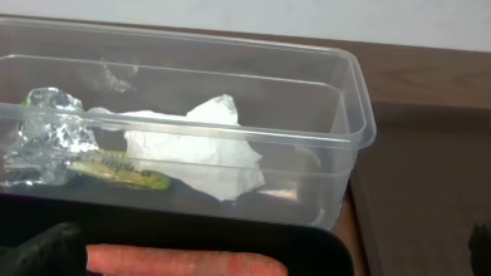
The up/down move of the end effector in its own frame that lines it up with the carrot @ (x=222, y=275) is 0.128 m down.
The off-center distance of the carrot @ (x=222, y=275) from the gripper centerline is 0.034 m left.
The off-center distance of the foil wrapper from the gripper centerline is 0.140 m left.
